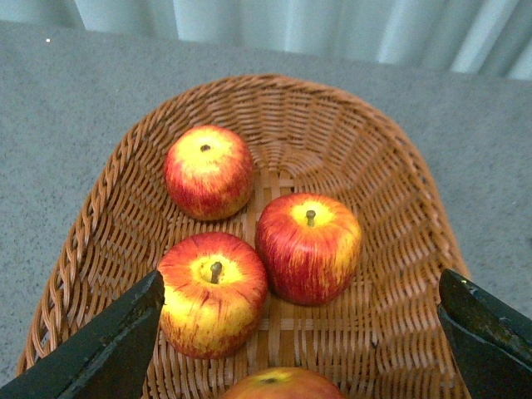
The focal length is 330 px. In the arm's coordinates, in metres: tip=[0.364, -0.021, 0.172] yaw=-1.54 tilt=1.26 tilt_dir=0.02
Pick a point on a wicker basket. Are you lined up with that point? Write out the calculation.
Wicker basket: pixel (391, 191)
Going straight down, the gripper lands at: (266, 394)
Error right in the picture ~ 0.097 m
Error up in the picture ~ 0.134 m
Picture right, in the arm's axes = (cos(yaw), sin(yaw)) = (cos(-1.54), sin(-1.54)) = (0.031, -1.000)
Picture up, in the arm's axes = (-sin(yaw), cos(yaw)) = (1.000, 0.031)
Move = error right * picture right + error up * picture up = 0.097 * (0.031, -1.000) + 0.134 * (1.000, 0.031) = (0.137, -0.093) m
Goal = tip + move = (0.364, -0.021) + (0.137, -0.093) = (0.501, -0.114) m
Distance to move = sqrt(0.137**2 + (-0.093)**2) = 0.166 m
Lined up (within 0.02 m)? 0.166 >= 0.02, so no
